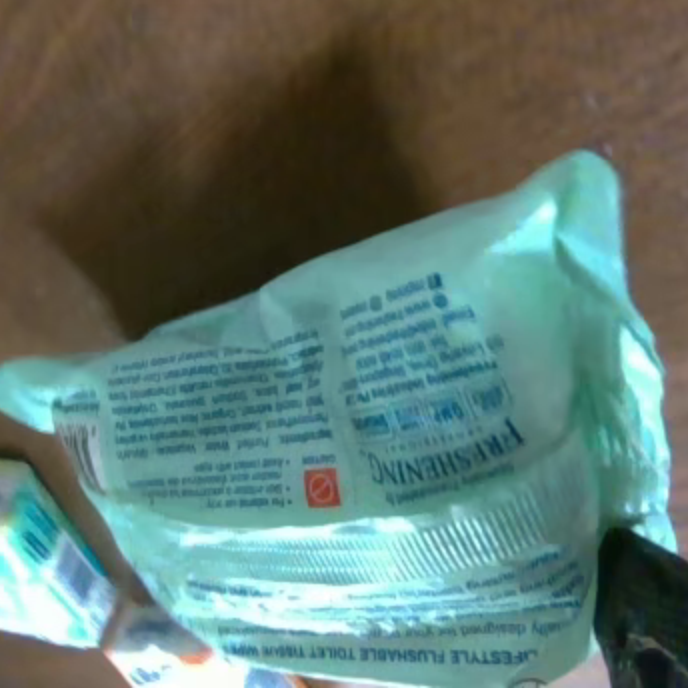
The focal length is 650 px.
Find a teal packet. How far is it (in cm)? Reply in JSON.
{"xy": [369, 447], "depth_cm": 8.9}
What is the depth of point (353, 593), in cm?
9.5
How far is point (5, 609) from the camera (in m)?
0.213
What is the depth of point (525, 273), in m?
0.082
